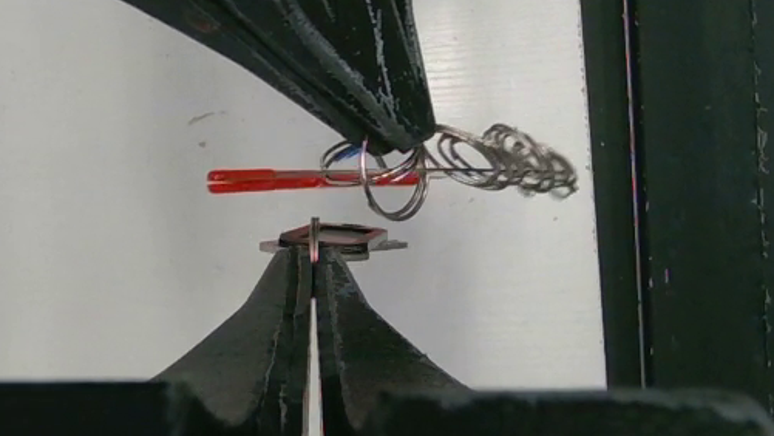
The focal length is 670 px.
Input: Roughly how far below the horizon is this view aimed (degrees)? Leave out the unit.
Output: 84
